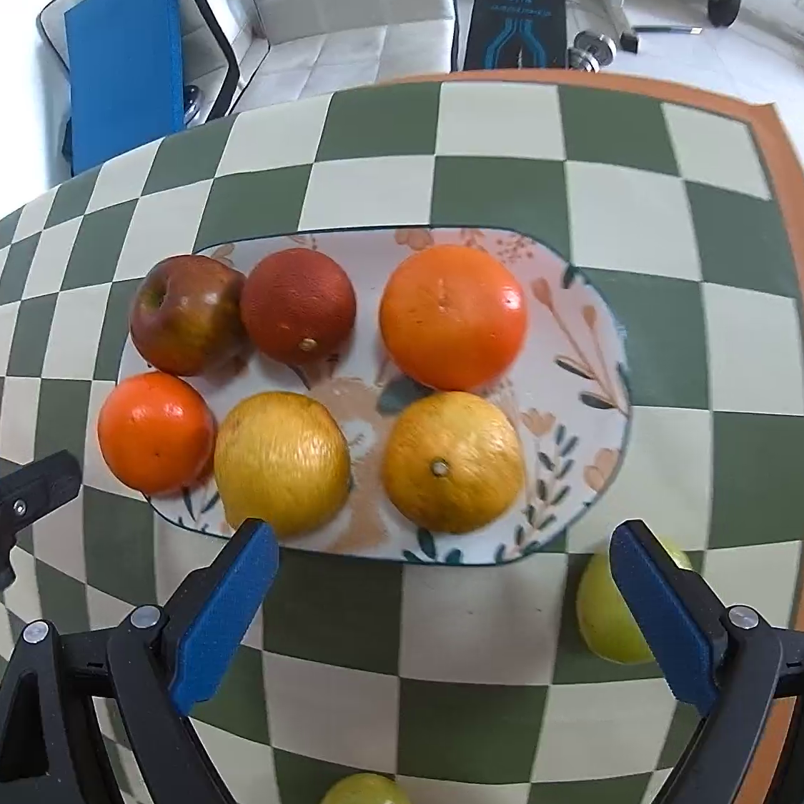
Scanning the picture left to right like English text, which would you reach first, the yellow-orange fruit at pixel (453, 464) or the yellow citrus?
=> the yellow citrus
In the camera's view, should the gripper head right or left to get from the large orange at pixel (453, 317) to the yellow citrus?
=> left
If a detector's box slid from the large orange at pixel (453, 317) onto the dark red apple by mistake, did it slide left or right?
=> left
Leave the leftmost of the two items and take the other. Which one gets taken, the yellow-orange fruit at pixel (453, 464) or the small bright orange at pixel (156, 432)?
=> the yellow-orange fruit
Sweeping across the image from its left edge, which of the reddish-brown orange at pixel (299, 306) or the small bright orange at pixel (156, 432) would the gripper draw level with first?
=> the small bright orange
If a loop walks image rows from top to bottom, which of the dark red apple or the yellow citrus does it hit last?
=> the yellow citrus
